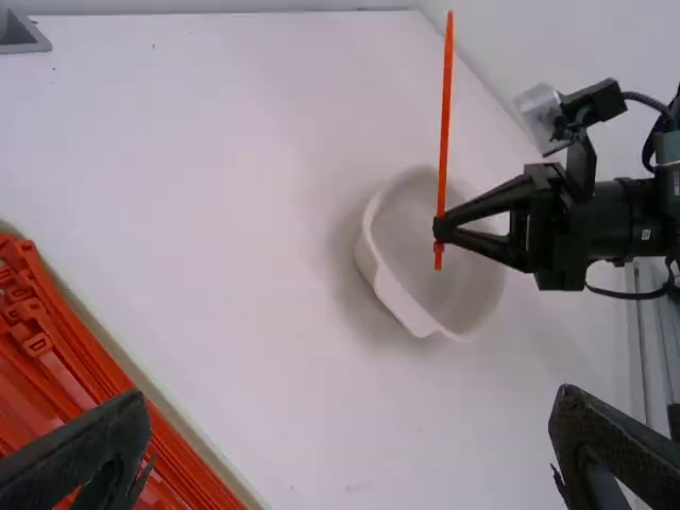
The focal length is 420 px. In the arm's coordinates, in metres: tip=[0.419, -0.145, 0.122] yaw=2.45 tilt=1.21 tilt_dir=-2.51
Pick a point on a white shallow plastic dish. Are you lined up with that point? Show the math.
White shallow plastic dish: at (447, 302)
Spot straight below the gripper: (182, 499)
Offset right in the picture: about 0.208 m
Offset up in the picture: about 0.185 m
Picture right, in the arm's axes = (cos(yaw), sin(yaw)) = (cos(2.45), sin(2.45)) = (-0.770, 0.638)
Picture up, in the arm's axes = (-sin(yaw), cos(yaw)) = (-0.638, -0.770)
Move = offset right * picture right + offset up * picture up = 0.208 * (-0.770, 0.638) + 0.185 * (-0.638, -0.770) = (-0.278, -0.010) m
Goal = tip + move = (0.419, -0.145) + (-0.278, -0.010) = (0.141, -0.155) m
Distance to move = sqrt((-0.278)^2 + (-0.010)^2) = 0.278 m
Lined up (within 0.02 m)? 0.278 >= 0.02, so no
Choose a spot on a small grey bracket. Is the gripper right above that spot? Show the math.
Small grey bracket: at (22, 37)
Spot straight below the gripper: (182, 499)
Offset right in the picture: about -0.171 m
Offset up in the picture: about 0.253 m
Picture right, in the arm's axes = (cos(yaw), sin(yaw)) = (cos(2.45), sin(2.45)) = (-0.770, 0.638)
Picture up, in the arm's axes = (-sin(yaw), cos(yaw)) = (-0.638, -0.770)
Move = offset right * picture right + offset up * picture up = -0.171 * (-0.770, 0.638) + 0.253 * (-0.638, -0.770) = (-0.030, -0.304) m
Goal = tip + move = (0.419, -0.145) + (-0.030, -0.304) = (0.389, -0.449) m
Distance to move = sqrt((-0.030)^2 + (-0.304)^2) = 0.305 m
Lined up (within 0.02 m)? 0.305 >= 0.02, so no
